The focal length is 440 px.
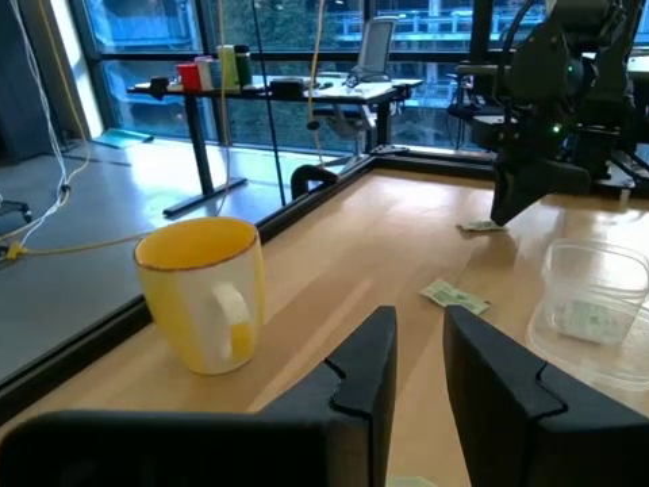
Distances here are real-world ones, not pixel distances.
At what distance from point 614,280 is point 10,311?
227.9cm

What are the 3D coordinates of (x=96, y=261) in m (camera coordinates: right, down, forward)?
(-1.169, 0.095, 2.372)

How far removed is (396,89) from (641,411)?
86.11 inches

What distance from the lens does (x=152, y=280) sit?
0.977 ft

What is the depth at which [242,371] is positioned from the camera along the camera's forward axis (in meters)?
0.339

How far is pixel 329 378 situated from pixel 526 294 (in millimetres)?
401

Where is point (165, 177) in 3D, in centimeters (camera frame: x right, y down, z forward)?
(-122.3, -50.9, 353.1)

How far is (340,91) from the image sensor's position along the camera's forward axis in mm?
2197

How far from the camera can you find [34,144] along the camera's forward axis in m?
4.072

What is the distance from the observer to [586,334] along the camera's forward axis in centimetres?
34.5

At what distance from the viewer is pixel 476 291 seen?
1.392ft

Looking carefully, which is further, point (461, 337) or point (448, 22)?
point (448, 22)

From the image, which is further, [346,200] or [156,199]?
[156,199]

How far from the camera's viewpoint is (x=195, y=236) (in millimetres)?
346

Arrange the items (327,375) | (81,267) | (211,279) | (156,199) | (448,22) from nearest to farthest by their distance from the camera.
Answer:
(327,375), (211,279), (81,267), (448,22), (156,199)

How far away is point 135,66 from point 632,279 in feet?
14.495

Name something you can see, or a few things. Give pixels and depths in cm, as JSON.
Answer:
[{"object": "packet", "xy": [590, 321], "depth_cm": 35.1}]

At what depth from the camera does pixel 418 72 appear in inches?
115.00
